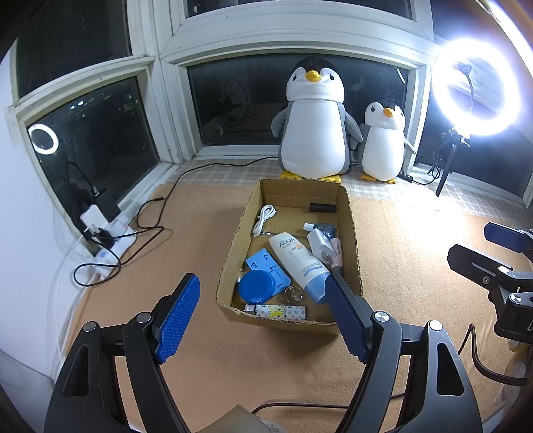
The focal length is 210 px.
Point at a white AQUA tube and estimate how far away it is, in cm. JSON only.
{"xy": [299, 260], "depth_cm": 28.5}
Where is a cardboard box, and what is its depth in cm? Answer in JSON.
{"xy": [346, 213], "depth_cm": 32.7}
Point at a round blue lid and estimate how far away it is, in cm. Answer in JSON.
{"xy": [256, 287], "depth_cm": 27.4}
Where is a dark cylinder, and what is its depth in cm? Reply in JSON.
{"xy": [321, 208], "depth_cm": 38.8}
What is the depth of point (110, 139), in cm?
38.3
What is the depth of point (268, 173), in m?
0.534
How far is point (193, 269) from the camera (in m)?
0.327
